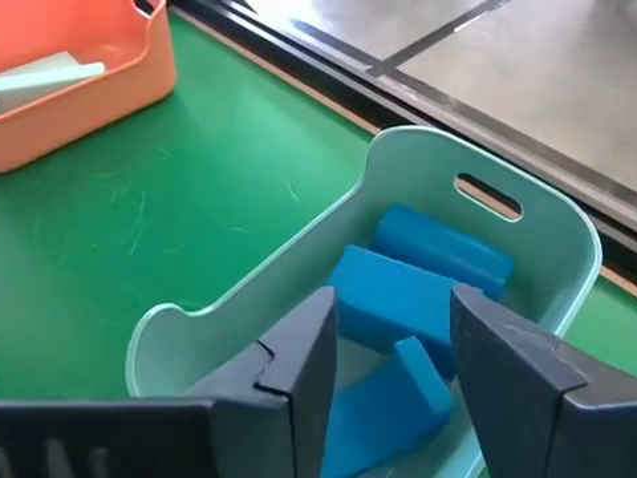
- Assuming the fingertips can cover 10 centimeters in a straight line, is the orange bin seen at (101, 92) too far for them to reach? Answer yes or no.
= yes
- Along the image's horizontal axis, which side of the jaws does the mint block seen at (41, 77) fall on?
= left
